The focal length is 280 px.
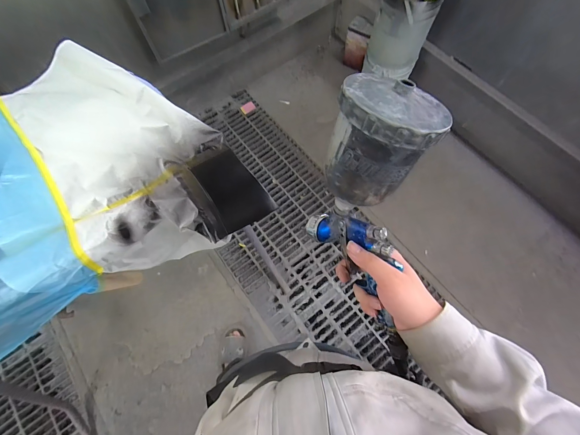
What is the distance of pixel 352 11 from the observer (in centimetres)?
199.2

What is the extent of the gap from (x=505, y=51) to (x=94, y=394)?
2.696 meters

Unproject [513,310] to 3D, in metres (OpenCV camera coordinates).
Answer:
(1.438, 0.595, 1.811)

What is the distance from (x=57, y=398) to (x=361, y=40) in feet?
8.861

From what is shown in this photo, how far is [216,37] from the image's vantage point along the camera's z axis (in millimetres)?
1538

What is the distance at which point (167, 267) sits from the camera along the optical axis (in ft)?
5.313

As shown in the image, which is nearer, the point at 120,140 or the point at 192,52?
the point at 120,140

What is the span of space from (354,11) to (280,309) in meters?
2.068

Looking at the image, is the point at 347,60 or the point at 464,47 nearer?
the point at 464,47

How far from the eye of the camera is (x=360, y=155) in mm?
272

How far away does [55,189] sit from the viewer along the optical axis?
591mm

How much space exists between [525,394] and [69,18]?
1.756 metres

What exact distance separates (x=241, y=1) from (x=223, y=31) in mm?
167

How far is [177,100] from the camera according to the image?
1738 mm

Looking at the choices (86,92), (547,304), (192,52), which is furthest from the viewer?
(547,304)

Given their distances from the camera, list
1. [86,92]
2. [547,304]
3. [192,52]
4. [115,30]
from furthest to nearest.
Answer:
[547,304], [192,52], [115,30], [86,92]

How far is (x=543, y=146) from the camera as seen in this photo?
71.13 inches

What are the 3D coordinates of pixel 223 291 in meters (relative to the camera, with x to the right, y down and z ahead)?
(-0.374, 0.419, 1.585)

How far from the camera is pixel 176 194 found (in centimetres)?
56.0

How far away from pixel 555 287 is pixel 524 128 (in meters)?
1.140

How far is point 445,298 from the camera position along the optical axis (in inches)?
66.38

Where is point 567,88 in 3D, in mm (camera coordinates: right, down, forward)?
(1350, -627, 1372)

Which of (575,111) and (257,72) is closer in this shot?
(575,111)
